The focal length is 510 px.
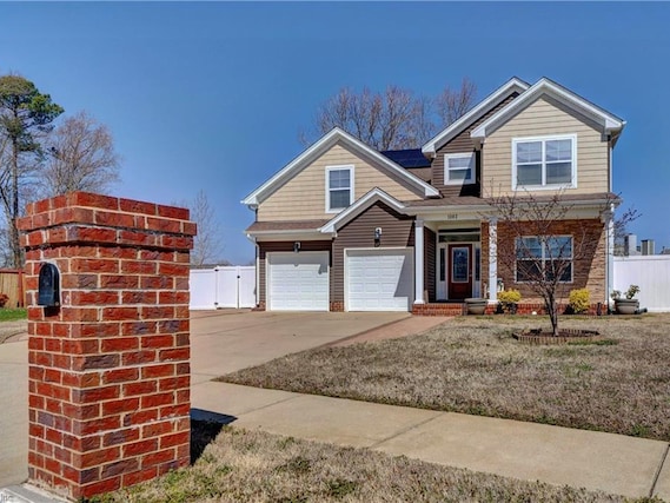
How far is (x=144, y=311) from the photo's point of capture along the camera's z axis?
3304mm

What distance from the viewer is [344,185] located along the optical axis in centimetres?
1933

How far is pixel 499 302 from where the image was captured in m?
15.8

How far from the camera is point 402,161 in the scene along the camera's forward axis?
21.6 m

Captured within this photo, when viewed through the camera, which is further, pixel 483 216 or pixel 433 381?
pixel 483 216

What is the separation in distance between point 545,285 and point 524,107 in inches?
320

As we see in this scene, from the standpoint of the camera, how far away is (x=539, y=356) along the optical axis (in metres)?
7.75

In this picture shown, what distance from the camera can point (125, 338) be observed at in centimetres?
317

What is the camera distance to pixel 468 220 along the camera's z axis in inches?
676

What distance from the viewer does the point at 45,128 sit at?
1250 inches

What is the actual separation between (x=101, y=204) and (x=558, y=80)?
55.6 ft

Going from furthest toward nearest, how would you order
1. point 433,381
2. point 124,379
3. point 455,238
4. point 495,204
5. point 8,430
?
1. point 455,238
2. point 495,204
3. point 433,381
4. point 8,430
5. point 124,379

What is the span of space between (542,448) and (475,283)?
48.3 feet

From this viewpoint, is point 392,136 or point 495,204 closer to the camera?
point 495,204

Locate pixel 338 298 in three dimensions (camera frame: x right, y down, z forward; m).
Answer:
(0.14, 1.71, 18.46)

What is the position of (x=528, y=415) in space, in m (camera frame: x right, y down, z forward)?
(1.85, 1.57, 4.82)

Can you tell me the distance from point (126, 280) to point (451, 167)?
53.0 feet

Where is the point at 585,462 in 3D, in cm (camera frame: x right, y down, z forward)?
(181, 152, 362)

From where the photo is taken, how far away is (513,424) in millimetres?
4610

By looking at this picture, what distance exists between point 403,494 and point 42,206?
2.88 m

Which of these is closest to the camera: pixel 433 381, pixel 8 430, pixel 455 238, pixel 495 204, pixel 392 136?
pixel 8 430

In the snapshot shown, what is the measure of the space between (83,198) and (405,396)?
3975mm
